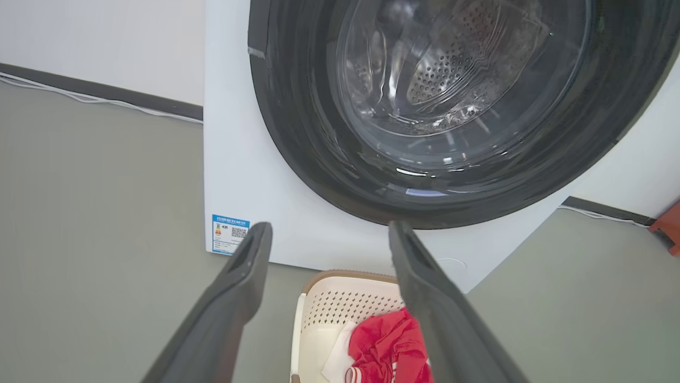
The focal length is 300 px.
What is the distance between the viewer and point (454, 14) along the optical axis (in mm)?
392

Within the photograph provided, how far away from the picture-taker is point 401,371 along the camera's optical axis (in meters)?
0.446

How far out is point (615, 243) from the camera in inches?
46.99

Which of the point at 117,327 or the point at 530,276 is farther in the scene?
the point at 530,276

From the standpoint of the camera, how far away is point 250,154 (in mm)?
482

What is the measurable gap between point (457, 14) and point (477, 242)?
1.326 ft

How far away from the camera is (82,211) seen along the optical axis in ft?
1.868

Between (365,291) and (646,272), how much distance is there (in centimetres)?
134.8

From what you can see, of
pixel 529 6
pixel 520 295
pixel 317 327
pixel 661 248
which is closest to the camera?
pixel 529 6

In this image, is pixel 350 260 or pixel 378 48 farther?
pixel 350 260

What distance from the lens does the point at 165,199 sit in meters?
0.664

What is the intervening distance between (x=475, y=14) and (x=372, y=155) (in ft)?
0.743

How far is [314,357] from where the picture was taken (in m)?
0.495

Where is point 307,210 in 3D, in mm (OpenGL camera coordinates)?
(-62, -36, -546)

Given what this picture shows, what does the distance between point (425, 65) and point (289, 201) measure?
1.010ft

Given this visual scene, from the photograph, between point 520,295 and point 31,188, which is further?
point 520,295

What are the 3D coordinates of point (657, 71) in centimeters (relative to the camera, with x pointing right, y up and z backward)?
(38.6, 14.7, -35.0)

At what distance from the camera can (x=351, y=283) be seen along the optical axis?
0.499 meters

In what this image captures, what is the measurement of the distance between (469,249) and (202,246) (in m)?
0.554

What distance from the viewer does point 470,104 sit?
46.0 centimetres

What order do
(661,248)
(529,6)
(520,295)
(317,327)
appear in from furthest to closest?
(661,248) > (520,295) > (317,327) > (529,6)

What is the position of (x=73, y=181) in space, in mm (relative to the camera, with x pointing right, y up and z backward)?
(-576, 22, -610)

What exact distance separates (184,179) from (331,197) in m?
0.437
